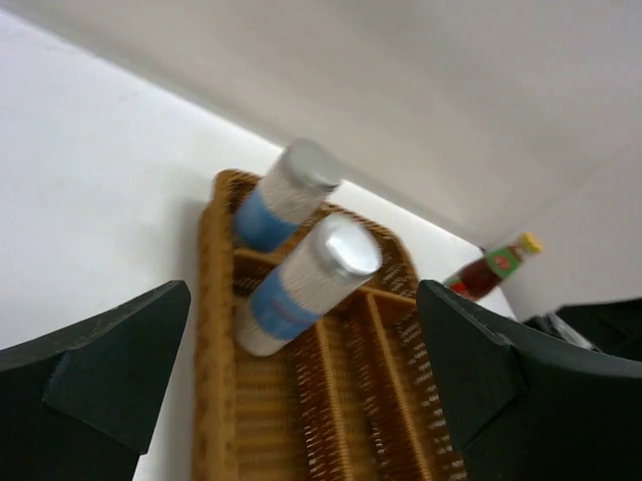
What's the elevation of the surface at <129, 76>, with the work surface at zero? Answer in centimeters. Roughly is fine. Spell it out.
Zero centimetres
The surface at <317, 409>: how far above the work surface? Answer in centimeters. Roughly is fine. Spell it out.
Four centimetres
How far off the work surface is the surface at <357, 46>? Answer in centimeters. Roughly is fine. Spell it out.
Nineteen centimetres
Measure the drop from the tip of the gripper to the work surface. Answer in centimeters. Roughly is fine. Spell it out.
Twenty-one centimetres
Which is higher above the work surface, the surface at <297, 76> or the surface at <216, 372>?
The surface at <297, 76>
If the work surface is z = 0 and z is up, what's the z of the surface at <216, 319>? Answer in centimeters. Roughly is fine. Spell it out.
Six centimetres
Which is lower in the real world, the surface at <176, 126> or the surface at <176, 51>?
The surface at <176, 126>
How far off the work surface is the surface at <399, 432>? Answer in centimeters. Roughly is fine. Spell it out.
Four centimetres
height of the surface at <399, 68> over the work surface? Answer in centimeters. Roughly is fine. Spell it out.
Twenty centimetres
